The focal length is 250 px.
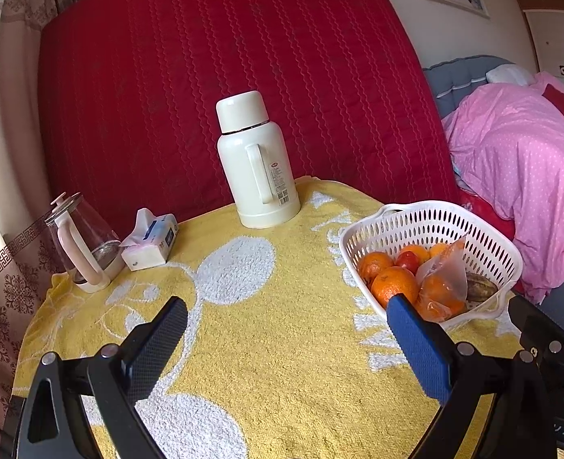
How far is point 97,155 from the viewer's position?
0.74 metres

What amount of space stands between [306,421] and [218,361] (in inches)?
4.61

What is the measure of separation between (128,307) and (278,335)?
257 millimetres

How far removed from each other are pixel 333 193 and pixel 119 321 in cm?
47.1

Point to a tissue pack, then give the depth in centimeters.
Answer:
(151, 238), 43.6 centimeters

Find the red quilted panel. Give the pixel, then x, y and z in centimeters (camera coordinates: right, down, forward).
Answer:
(229, 80), at (-19.4, -53.9, 77.6)

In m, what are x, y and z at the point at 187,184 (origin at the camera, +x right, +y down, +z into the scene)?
(-0.335, -0.159, 0.829)

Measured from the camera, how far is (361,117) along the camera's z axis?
2.822 feet

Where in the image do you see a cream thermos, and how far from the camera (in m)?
(255, 161), 0.374 m

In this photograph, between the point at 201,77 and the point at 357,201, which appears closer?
the point at 357,201

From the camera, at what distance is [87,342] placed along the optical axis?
0.28 m

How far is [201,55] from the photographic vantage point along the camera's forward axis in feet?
2.41

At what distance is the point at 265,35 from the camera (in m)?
0.75

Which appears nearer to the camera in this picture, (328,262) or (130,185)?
(328,262)

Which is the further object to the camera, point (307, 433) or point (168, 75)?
point (168, 75)

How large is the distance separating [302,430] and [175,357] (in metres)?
0.17

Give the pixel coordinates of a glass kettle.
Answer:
(82, 242)

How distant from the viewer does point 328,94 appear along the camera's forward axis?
83.2cm

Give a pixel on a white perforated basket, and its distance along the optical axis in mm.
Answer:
(427, 222), 277 mm

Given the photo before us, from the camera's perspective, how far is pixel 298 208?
1.597ft

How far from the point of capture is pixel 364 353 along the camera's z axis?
206 millimetres

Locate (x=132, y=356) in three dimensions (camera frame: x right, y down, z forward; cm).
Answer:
(-5.1, 4.3, 6.5)

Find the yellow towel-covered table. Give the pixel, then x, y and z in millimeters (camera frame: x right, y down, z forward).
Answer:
(289,356), at (7, 127, 228)
